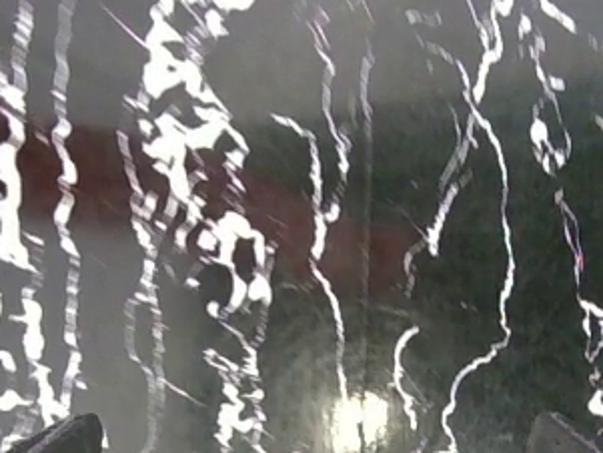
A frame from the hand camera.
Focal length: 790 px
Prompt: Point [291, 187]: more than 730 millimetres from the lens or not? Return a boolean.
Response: False

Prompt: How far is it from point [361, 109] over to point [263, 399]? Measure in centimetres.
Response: Approximately 12.9 centimetres.

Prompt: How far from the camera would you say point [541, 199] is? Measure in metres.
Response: Approximately 0.298 metres.

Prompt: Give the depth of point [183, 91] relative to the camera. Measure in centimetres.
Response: Approximately 37.0 centimetres.

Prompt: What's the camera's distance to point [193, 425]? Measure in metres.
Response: Approximately 0.347 metres.

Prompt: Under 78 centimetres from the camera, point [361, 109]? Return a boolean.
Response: True

